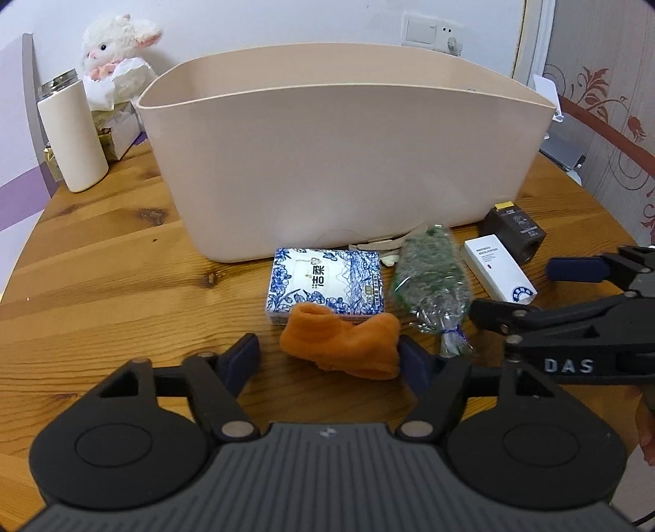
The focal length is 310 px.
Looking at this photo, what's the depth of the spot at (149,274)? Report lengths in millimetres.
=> around 201 millimetres
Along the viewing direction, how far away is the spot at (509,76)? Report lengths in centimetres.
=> around 65.8 centimetres
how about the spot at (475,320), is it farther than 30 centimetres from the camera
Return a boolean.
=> false
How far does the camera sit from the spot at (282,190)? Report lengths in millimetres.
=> around 160 millimetres
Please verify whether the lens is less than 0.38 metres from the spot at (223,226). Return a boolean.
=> true
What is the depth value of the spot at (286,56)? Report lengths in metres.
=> around 0.263 metres
